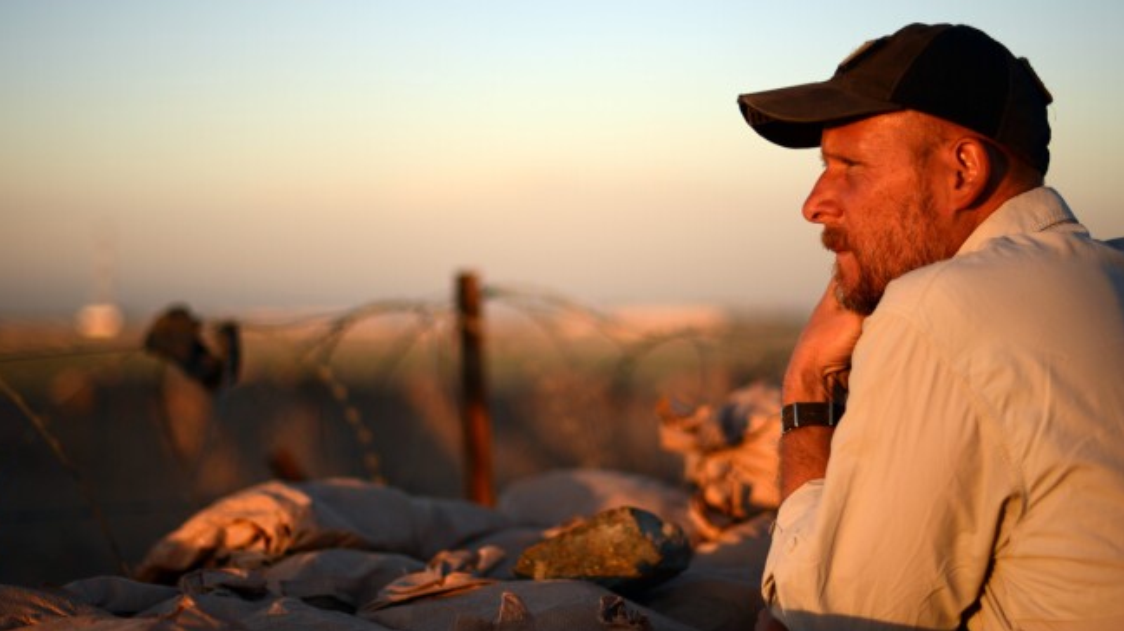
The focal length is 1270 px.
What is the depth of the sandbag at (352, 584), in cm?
290.2
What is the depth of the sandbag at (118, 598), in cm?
261.1
